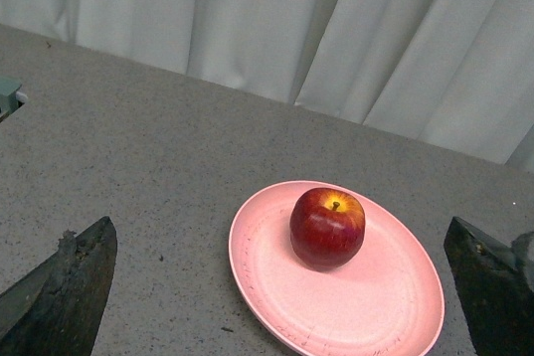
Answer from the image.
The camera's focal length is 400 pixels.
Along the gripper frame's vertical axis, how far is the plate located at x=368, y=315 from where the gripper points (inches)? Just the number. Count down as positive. 10.3
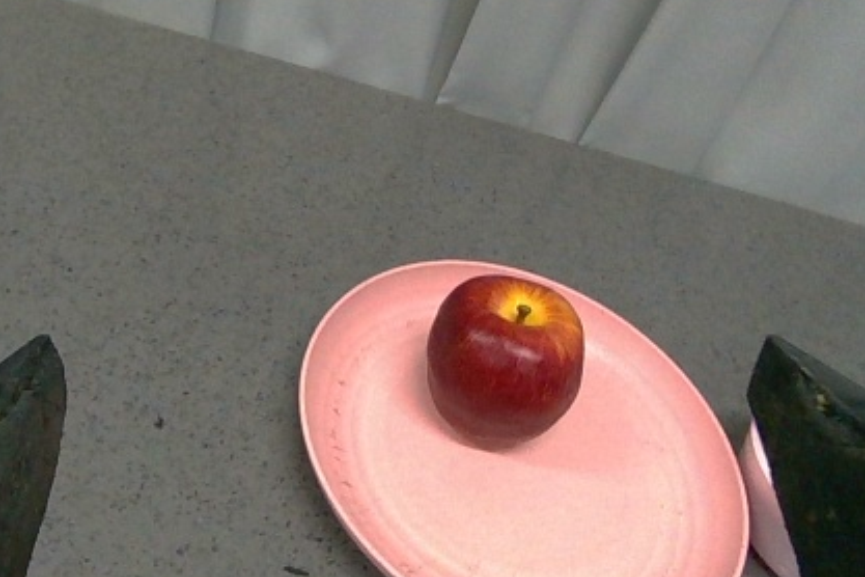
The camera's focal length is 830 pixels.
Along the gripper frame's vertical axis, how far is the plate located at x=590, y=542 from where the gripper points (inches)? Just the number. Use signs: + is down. 10.3
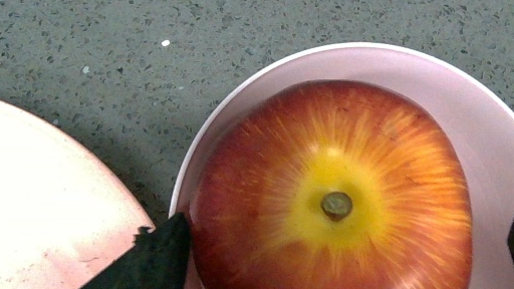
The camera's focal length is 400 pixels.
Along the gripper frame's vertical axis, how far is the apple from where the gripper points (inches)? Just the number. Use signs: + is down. -0.4
